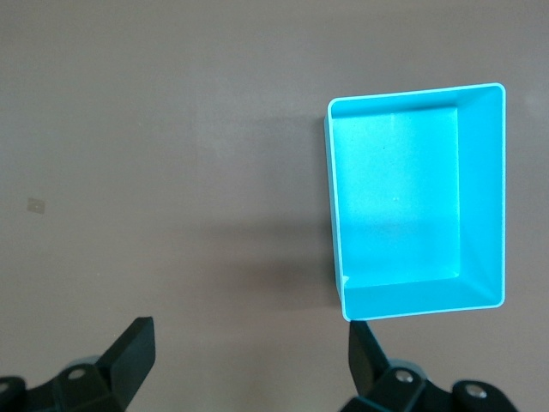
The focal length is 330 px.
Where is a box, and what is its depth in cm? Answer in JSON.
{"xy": [480, 197], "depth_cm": 50.7}
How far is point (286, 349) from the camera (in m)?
0.601
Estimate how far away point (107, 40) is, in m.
0.525
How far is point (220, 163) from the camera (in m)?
0.554
